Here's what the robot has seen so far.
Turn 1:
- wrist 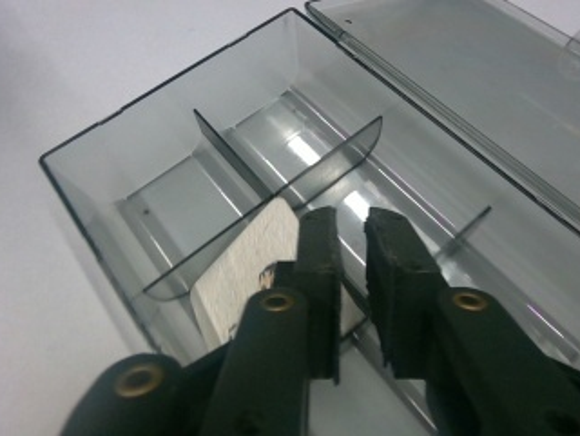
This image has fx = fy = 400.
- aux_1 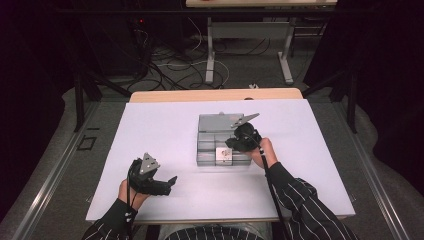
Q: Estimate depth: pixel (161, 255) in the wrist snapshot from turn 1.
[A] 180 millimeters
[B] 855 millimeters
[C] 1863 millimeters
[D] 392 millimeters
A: A
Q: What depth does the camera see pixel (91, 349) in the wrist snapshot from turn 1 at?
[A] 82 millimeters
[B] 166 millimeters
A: B
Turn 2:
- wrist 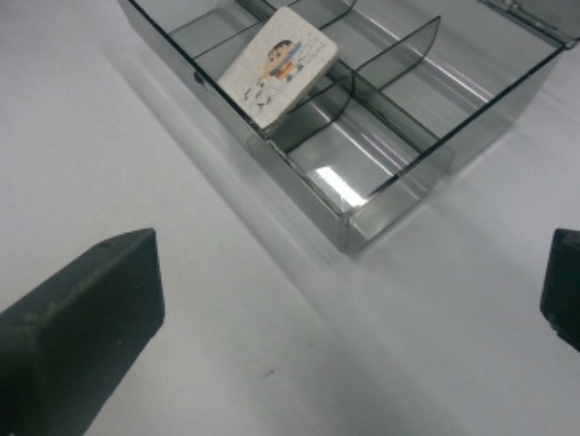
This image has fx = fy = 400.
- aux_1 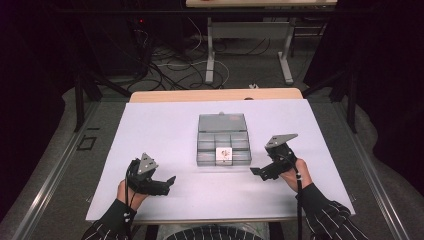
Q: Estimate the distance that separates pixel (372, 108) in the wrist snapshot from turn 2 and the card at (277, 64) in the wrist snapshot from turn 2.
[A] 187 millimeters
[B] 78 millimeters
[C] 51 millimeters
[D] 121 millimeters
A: C
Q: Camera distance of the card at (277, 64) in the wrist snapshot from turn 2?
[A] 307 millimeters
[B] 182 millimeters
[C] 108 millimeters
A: B
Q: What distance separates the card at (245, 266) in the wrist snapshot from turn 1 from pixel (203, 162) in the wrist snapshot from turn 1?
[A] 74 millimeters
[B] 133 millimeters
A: A
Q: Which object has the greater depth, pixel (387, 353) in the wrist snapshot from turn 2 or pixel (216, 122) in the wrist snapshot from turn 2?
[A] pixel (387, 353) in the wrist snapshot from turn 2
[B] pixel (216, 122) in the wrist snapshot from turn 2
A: B
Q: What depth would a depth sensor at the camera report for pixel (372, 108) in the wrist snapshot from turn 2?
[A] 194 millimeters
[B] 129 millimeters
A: A
